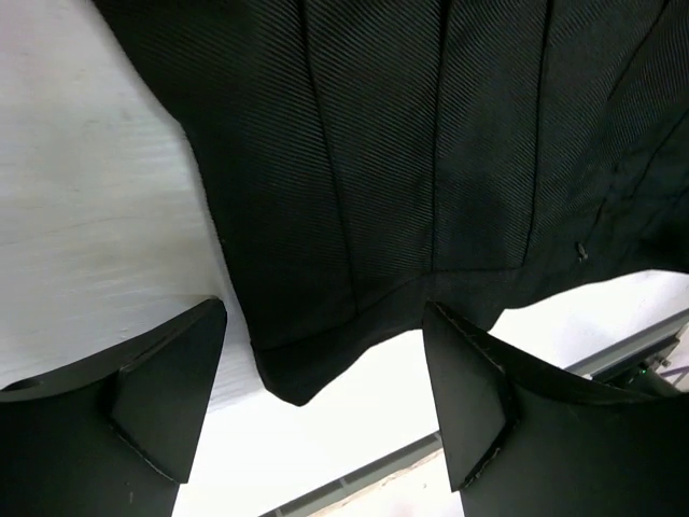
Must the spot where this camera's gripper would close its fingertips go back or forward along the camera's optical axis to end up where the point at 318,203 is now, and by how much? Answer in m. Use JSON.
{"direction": "back", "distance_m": 0.022}

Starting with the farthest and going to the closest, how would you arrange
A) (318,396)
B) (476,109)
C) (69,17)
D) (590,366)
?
(590,366)
(318,396)
(476,109)
(69,17)

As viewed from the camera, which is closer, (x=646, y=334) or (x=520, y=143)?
(x=520, y=143)

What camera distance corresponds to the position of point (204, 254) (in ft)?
0.443

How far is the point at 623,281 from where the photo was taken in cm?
33.8

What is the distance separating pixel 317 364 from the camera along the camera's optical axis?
166 mm

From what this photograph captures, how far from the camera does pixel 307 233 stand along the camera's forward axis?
132 millimetres

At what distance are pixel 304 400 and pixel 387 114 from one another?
115 millimetres

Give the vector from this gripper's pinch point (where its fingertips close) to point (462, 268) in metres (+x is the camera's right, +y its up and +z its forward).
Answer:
(0.059, 0.014, 0.029)

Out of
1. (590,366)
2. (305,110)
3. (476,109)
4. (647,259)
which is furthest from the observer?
(590,366)

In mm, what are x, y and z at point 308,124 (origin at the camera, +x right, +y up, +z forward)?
(-7, 36, 111)

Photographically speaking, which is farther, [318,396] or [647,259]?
[647,259]

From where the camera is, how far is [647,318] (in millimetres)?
438

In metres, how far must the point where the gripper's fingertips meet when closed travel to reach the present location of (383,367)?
0.098

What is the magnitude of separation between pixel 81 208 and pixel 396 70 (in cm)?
9.1

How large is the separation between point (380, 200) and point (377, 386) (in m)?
0.139

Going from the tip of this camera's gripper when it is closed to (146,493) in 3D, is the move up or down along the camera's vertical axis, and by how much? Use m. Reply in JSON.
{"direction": "down", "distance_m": 0.034}

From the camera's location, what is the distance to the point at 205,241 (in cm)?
13.3

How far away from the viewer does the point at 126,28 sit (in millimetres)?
88

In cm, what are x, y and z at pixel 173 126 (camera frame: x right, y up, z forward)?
(-4.2, 3.5, 10.8)

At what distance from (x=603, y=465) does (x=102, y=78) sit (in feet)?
0.386

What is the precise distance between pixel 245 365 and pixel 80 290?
0.075 meters

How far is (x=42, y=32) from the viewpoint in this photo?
0.281 feet

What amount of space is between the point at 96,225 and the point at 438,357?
0.103 metres

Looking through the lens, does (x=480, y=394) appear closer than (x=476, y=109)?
Yes

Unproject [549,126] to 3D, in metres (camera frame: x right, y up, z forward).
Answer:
(0.076, 0.049, 0.150)

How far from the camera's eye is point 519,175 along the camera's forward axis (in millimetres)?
157
